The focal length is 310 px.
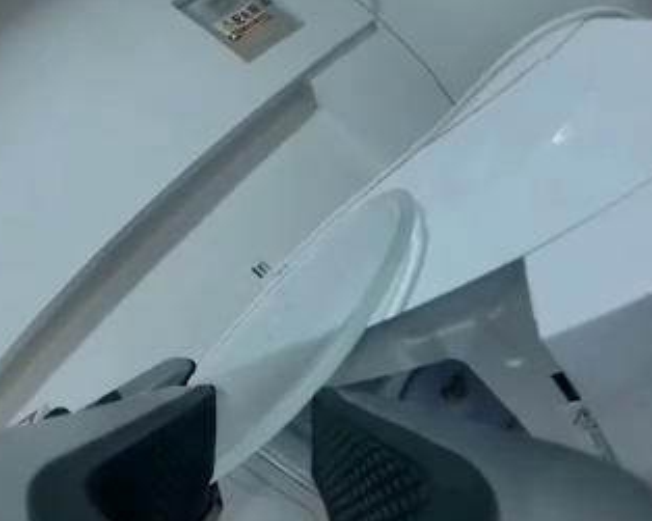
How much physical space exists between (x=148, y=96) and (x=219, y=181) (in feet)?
1.517

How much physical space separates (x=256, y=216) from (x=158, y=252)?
423 mm

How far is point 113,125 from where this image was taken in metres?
0.963

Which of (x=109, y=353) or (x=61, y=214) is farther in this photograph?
(x=109, y=353)

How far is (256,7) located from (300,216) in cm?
111.8

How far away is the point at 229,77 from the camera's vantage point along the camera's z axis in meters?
1.153

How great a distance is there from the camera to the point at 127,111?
3.242ft

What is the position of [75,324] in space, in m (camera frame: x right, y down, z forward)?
(-0.938, 0.267, 0.955)

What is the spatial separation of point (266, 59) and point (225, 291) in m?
1.043

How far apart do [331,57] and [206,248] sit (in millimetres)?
1111

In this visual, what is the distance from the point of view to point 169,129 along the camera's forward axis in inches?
40.98

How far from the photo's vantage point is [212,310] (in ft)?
3.795

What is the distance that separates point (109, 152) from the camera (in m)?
0.949

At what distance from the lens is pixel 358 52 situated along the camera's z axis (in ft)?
4.764

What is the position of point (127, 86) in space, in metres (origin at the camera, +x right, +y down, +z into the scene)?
(-0.787, -0.712, 0.995)

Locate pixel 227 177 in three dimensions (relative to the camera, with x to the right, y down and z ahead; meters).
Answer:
(-0.410, -0.351, 1.240)

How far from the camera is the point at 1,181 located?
0.776 metres

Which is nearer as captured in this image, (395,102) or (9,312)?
(9,312)

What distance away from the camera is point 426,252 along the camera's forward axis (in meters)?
0.128

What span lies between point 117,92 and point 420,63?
157.2 cm

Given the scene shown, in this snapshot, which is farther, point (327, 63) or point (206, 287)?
point (327, 63)
